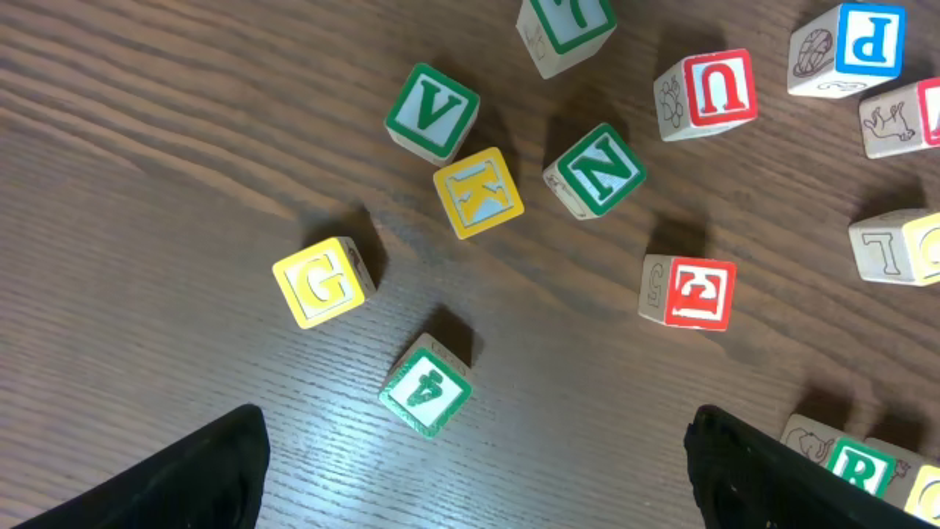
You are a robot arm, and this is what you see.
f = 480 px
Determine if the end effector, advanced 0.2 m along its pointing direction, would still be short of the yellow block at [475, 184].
Nope.
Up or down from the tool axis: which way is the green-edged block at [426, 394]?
It's down.
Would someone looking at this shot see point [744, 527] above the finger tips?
Nope.
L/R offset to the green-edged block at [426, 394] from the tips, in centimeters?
For the green-edged block at [426, 394]: 1.9 cm left.
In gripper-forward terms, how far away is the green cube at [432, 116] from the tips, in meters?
That'd be 0.132 m.
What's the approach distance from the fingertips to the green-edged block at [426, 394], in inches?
Something like 3.4 in.
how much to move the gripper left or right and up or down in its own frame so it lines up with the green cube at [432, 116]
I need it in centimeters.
Move the gripper 1.6 cm left and 4.1 cm up.
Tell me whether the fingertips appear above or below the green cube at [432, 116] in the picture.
In the picture, the fingertips are below the green cube at [432, 116].
